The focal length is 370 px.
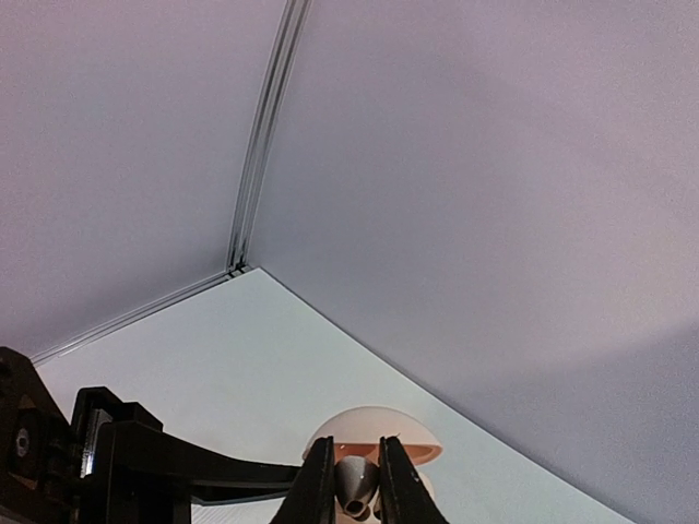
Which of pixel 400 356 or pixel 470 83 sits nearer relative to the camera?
pixel 470 83

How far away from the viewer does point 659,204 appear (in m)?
0.363

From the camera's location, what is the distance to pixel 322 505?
0.064 m

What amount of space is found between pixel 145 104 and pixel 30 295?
340 mm

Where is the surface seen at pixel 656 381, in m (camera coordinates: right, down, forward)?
(0.467, 0.184, 0.416)

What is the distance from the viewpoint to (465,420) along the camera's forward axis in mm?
607

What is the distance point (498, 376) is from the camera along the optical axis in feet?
1.858

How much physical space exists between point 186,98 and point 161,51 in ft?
0.309

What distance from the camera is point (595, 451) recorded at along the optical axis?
49.8 cm

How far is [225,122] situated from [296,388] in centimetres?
46.3

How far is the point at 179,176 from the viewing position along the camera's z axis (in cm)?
57.7

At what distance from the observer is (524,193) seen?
46.3 centimetres

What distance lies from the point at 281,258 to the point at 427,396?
0.395 meters

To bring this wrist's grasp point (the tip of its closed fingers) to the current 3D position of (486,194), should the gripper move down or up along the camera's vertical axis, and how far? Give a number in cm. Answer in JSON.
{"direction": "up", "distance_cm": 14.5}

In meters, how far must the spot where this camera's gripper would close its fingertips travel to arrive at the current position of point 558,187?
0.462

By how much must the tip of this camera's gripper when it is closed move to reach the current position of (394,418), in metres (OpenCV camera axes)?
(0.013, -0.003, 0.017)

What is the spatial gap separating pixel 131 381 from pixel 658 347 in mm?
779

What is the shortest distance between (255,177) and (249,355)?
13.53 inches

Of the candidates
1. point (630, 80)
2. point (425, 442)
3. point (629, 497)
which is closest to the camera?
point (425, 442)

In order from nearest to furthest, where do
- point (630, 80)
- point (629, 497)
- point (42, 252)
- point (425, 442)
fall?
point (425, 442), point (630, 80), point (42, 252), point (629, 497)

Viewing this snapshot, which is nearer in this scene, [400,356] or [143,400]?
[143,400]

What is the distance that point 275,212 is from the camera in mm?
723

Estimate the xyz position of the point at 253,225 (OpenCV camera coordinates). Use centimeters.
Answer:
(-20.5, -7.5, 76.7)

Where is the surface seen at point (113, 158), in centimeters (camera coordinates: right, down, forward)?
(-34.5, -14.8, 45.0)

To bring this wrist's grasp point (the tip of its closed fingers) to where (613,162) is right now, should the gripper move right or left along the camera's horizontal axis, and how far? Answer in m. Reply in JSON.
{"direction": "right", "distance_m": 0.333}

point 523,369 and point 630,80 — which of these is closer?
point 630,80

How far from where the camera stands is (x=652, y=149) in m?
0.347
